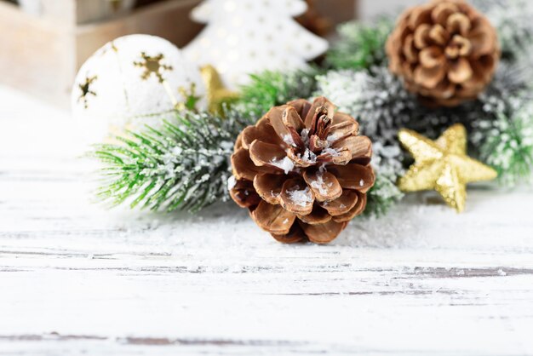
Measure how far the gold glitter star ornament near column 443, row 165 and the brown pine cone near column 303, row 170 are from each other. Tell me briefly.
Around 86 millimeters.
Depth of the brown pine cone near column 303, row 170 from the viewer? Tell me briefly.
About 402 millimeters.
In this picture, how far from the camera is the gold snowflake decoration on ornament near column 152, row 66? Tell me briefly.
Somewhere near 447 millimeters.
